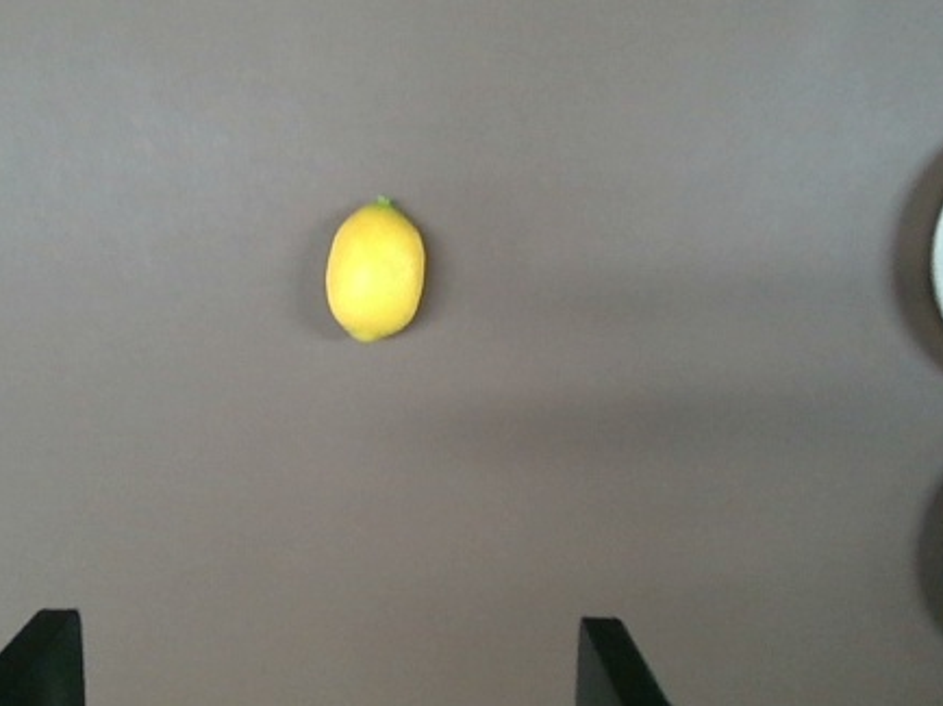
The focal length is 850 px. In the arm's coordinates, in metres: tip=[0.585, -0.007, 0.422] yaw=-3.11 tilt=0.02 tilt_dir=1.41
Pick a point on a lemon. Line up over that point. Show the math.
Lemon: pixel (374, 270)
Going straight down, the gripper lands at: (373, 365)
Error right in the image ≈ 0.004 m
Error up in the image ≈ 0.067 m
Image right, in the arm's axes = (cos(yaw), sin(yaw)) = (cos(-3.11), sin(-3.11)) = (-1.000, -0.032)
Image up, in the arm's axes = (-sin(yaw), cos(yaw)) = (0.032, -1.000)
Move = error right * image right + error up * image up = 0.004 * (-1.000, -0.032) + 0.067 * (0.032, -1.000) = (-0.002, -0.067) m
Target = tip + move = (0.585, -0.007) + (-0.002, -0.067) = (0.583, -0.074) m
Distance to move = sqrt((-0.002)^2 + (-0.067)^2) = 0.067 m
Lined up before the move (within 0.02 m)? 0.067 >= 0.02, so no
